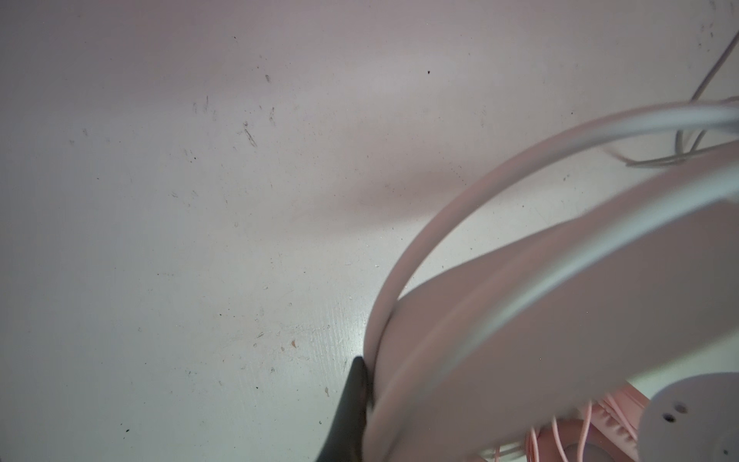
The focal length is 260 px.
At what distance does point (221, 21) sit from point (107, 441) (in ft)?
1.312

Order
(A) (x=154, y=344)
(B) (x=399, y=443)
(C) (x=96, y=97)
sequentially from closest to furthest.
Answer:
(B) (x=399, y=443) < (C) (x=96, y=97) < (A) (x=154, y=344)

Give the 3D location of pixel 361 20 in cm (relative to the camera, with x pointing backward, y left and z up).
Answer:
(-24.0, 0.9, 17.9)

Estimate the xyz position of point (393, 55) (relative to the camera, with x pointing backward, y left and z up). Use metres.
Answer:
(-0.247, -0.021, 0.153)

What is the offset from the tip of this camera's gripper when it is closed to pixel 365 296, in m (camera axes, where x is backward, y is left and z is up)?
(-0.180, 0.005, -0.018)

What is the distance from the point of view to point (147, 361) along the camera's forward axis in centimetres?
25.8

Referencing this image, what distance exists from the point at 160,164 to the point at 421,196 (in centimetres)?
24.8

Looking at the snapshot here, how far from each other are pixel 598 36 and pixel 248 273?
42.2 cm

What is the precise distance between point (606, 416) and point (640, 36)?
0.355 metres

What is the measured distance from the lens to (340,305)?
0.272m

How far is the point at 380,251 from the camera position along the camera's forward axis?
270 mm

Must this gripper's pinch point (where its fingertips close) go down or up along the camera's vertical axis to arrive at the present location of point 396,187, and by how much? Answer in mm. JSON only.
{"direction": "up", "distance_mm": 88}

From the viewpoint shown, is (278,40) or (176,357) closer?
(278,40)

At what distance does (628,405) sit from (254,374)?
1.151ft

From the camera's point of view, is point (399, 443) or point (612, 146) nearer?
point (399, 443)

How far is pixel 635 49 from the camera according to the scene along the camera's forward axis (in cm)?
27.2

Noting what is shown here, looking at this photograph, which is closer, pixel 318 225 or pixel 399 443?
pixel 399 443

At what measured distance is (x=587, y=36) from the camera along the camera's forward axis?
0.869ft

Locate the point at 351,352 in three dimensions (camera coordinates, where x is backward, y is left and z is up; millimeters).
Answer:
(-280, 21, -127)

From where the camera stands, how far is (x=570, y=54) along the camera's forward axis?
0.870 feet

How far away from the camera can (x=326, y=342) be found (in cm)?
27.6

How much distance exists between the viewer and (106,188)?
0.769ft

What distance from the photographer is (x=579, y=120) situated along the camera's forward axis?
0.275 m

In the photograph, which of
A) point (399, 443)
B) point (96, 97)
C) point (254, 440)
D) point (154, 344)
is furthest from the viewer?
point (254, 440)

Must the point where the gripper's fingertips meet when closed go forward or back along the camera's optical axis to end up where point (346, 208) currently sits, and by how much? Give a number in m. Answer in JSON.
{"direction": "forward", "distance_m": 0.166}

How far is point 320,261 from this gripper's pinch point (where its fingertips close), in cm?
17.8

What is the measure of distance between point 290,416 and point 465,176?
1.005 feet
